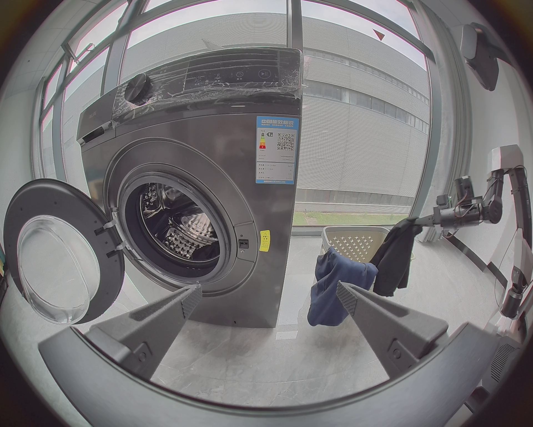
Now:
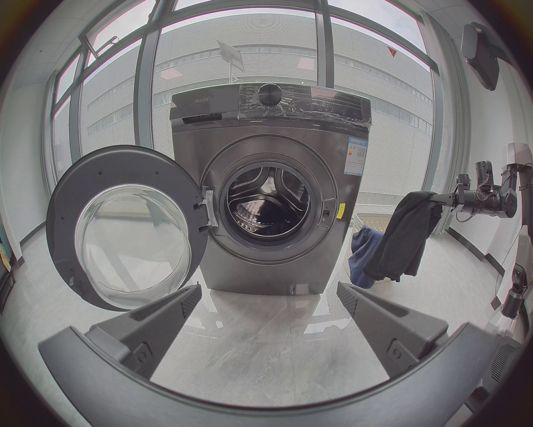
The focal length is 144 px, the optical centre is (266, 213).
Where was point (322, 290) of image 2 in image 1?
[274, 324]
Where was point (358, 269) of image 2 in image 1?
[317, 306]
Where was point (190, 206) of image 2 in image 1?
[92, 232]
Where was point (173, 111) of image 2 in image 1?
[79, 131]
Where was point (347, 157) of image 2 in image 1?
[258, 153]
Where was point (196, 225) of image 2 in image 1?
[102, 251]
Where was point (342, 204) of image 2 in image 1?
[265, 232]
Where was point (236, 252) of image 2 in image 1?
[158, 278]
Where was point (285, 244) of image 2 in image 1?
[203, 277]
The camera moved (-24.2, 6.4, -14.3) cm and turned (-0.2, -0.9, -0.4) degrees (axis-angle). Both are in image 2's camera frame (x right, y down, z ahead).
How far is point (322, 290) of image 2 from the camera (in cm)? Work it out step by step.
In image 1: (274, 324)
Lens distortion: too large to triangulate
Depth ≈ 62.6 cm
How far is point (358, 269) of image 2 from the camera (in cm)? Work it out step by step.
In image 1: (317, 306)
Lens distortion: too large to triangulate
Depth ≈ 56.9 cm
